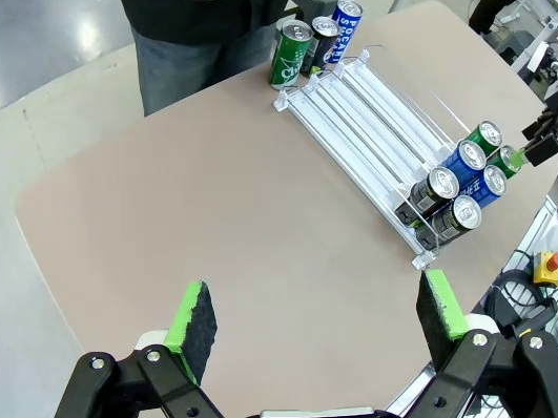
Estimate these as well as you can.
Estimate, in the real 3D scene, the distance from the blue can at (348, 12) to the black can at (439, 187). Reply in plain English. The blue can at (348, 12) and the black can at (439, 187) sit about 357 mm from each other.
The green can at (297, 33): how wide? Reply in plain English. The width of the green can at (297, 33) is 48 mm.
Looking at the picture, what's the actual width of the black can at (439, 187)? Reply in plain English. The breadth of the black can at (439, 187) is about 49 mm.
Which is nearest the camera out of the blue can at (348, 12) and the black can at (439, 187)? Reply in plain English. In the comparison between the blue can at (348, 12) and the black can at (439, 187), the closer to the camera is the black can.
